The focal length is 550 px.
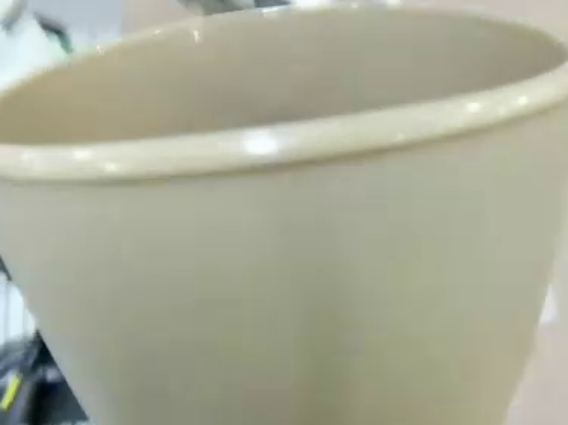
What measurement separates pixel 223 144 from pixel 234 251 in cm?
1.0

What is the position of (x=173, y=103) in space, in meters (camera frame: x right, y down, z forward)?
(-0.024, -0.024, 0.116)

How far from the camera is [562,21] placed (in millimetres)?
579

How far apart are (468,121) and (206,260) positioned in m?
0.027

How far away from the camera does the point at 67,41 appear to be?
33.19 inches

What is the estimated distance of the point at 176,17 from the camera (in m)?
0.651

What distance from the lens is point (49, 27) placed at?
80.3 centimetres

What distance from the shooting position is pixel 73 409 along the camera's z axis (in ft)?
1.909

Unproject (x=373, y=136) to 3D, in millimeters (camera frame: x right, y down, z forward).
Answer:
(8, -7, 47)

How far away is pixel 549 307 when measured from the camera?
1.406 ft

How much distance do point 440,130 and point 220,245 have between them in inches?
0.88

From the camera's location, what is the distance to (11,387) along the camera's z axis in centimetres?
56.0

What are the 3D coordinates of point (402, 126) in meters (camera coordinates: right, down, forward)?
(0.010, -0.008, 0.047)

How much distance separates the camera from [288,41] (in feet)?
0.386

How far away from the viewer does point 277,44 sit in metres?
0.118

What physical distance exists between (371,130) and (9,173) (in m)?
0.036
